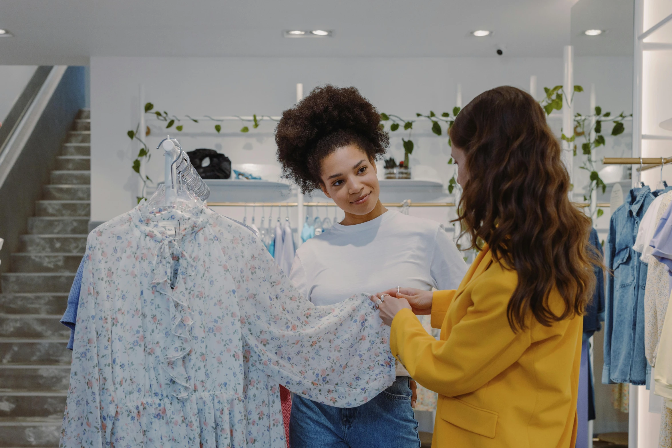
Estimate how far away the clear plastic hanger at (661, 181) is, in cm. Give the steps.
Edges: (663, 158), (658, 189)
Real size: about 15.4 cm
Apparent size = sqrt((663 - 658)^2 + (189 - 158)^2) = 31 px
Focal length: about 530 px
Depth = focal length * real size / apparent size = 530 * 15.4 / 31 = 263.3 cm
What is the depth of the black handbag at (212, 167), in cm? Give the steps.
Edges: (190, 162), (231, 162)
Real size: about 33.1 cm
Apparent size = 231 - 190 = 41 px
Depth = focal length * real size / apparent size = 530 * 33.1 / 41 = 427.9 cm
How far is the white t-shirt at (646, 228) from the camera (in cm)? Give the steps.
Edges: (662, 193), (642, 261)
Real size: about 31.1 cm
Apparent size = sqrt((662 - 642)^2 + (261 - 193)^2) = 71 px
Depth = focal length * real size / apparent size = 530 * 31.1 / 71 = 232.2 cm
